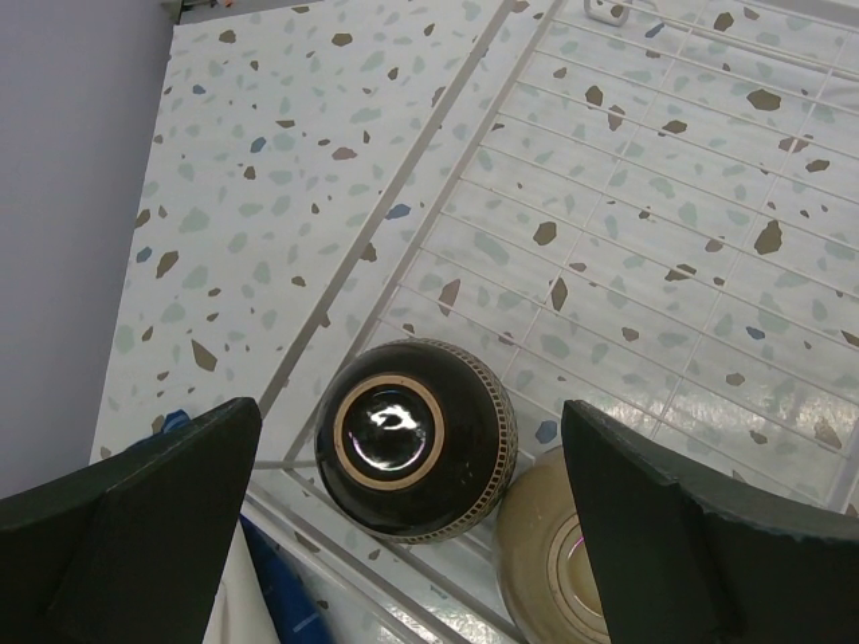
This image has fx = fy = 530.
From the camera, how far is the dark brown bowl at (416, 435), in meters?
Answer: It's 0.236 m away.
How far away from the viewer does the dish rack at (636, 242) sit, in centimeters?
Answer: Its depth is about 34.7 cm.
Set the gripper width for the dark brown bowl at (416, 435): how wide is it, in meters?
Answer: 0.101 m or so.
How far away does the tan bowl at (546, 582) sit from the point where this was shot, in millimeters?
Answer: The depth is 213 mm.
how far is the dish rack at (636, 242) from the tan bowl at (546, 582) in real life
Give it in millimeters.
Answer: Estimated: 227 mm.
